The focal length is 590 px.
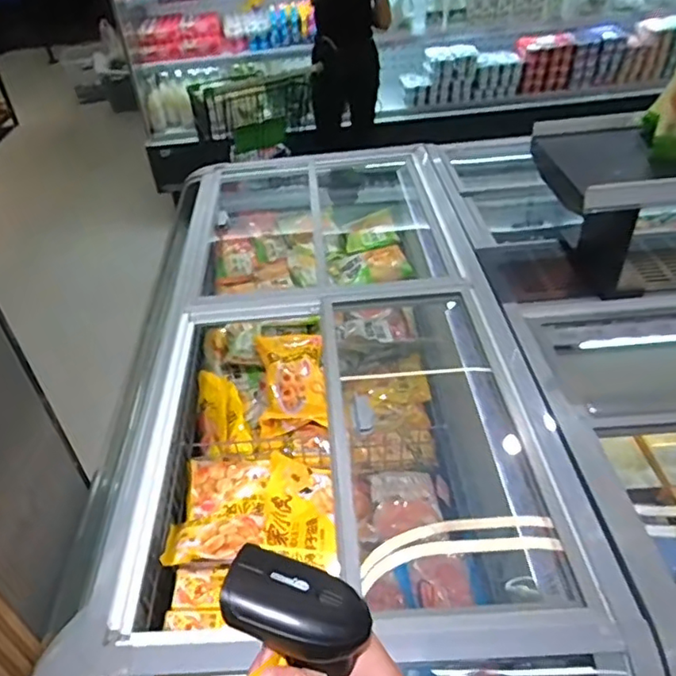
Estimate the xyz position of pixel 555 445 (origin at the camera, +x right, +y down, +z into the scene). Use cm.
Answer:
(34.5, 17.3, 96.8)

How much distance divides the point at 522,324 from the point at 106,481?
0.872m

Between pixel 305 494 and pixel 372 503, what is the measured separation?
15.5 cm

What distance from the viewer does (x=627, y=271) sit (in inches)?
54.16

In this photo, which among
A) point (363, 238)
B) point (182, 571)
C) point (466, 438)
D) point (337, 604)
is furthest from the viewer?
point (363, 238)

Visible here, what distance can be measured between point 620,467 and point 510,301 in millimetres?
414

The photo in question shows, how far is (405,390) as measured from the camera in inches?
63.00

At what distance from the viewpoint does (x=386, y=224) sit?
6.763 feet

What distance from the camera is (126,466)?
103.4 centimetres

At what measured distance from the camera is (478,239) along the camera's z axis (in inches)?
60.11

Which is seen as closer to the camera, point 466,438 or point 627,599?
point 627,599

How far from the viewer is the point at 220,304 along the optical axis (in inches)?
52.81

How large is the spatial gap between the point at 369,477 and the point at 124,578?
0.647 m

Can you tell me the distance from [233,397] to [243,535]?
0.450 meters

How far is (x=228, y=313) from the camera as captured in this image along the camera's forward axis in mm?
1323

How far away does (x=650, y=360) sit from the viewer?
1.440 m

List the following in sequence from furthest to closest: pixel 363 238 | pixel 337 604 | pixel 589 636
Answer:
pixel 363 238, pixel 589 636, pixel 337 604

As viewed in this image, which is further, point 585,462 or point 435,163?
point 435,163

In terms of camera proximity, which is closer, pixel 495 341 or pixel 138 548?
pixel 138 548

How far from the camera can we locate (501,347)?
1.174 m

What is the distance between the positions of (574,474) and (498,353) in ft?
1.051

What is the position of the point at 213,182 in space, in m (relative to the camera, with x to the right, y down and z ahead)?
(-0.395, -0.488, 1.894)

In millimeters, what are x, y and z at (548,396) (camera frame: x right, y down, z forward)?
(365, 103, 1061)
